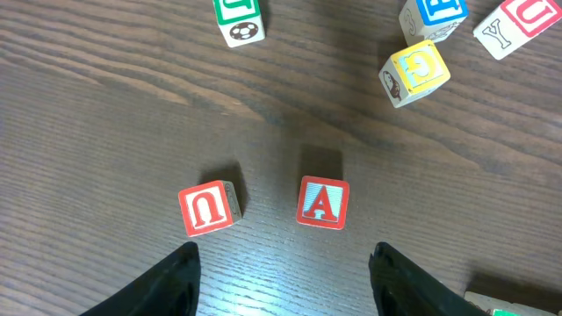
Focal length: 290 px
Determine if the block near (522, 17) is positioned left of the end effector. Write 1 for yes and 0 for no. 0
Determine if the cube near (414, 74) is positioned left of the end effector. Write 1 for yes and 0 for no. 0
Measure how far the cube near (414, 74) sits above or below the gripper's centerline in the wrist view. 4.0 centimeters up
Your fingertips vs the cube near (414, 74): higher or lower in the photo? lower
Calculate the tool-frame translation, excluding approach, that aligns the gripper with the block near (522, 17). 15.6 centimeters right, 7.3 centimeters up
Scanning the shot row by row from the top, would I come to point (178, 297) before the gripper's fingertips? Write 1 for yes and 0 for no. 0
